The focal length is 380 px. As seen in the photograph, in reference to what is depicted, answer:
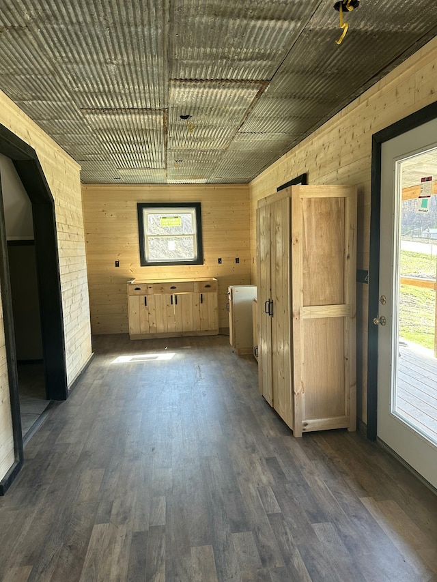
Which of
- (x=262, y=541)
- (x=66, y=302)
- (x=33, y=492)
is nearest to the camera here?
(x=262, y=541)

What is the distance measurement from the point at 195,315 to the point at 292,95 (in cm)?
405

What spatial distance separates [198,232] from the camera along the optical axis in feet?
22.0

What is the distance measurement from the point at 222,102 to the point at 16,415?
8.91 ft

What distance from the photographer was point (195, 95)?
9.02ft

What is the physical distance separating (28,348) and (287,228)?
157 inches

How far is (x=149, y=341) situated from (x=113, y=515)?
13.5 feet

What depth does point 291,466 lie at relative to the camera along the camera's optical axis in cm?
252

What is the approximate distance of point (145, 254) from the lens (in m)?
6.61

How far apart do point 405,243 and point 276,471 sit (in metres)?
1.69

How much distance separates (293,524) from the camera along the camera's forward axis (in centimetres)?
198

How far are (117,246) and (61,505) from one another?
4852mm

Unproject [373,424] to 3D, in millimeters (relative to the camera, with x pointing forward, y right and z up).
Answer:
(2760, 1129, -977)

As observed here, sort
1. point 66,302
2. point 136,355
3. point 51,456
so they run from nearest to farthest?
point 51,456 < point 66,302 < point 136,355

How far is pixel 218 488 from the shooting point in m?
2.30

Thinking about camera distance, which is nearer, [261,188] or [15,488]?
[15,488]

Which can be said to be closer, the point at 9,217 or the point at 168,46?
the point at 168,46

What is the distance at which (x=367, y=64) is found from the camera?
2.28m

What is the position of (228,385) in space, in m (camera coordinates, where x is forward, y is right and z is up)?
(4.06, 0.11, -1.01)

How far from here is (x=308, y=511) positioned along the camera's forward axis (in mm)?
2076

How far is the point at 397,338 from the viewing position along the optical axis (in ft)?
8.21

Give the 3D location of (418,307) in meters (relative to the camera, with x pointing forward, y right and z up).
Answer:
(2.45, 1.30, -0.11)
